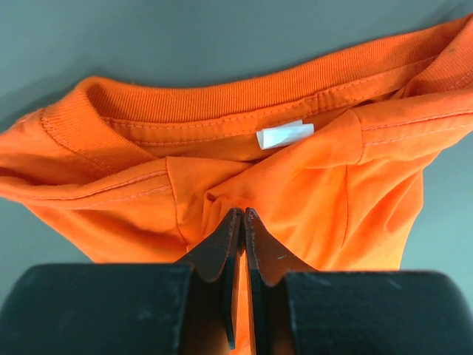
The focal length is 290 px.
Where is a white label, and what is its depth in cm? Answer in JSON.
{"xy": [284, 136], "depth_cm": 14.3}
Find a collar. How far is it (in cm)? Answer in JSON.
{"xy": [222, 96], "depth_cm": 13.1}
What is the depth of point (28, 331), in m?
0.030
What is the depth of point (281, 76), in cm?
13.5
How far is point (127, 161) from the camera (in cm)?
12.9
